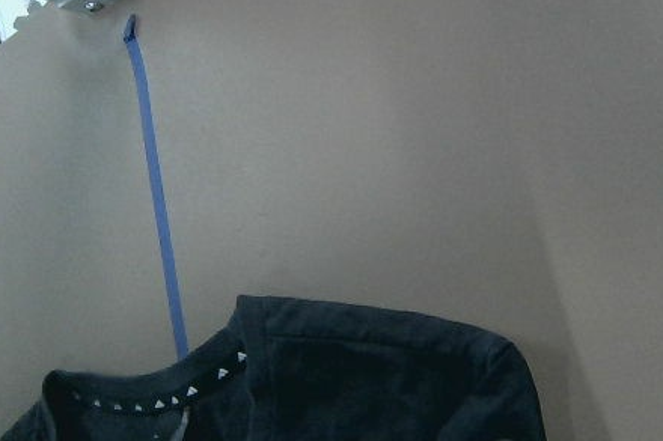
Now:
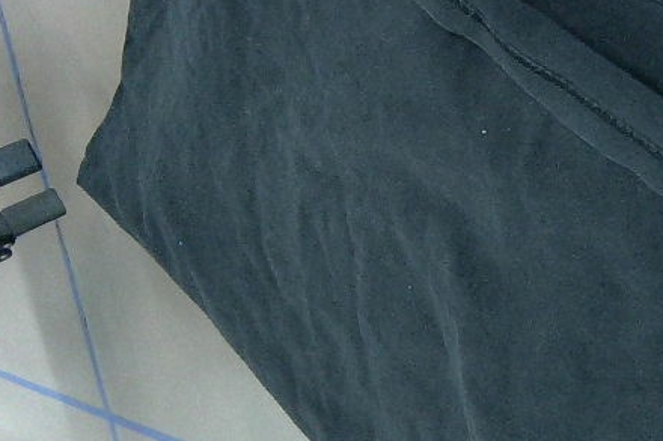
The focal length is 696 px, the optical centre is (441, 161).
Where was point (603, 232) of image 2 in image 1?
out of view
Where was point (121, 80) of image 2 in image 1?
out of view
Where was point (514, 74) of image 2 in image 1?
out of view
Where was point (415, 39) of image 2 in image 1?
out of view
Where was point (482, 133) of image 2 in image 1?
out of view
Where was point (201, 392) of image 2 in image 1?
out of view
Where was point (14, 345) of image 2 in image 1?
out of view
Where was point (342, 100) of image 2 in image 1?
out of view
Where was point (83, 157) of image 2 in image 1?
out of view
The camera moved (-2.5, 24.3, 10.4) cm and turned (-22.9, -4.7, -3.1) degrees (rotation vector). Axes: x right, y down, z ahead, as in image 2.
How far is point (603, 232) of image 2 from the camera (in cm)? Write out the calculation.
Match in image 1: out of view, so can't triangulate
Depth ≈ 28.4 cm
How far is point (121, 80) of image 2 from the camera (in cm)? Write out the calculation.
Match in image 1: out of view, so can't triangulate
Depth ≈ 48.3 cm
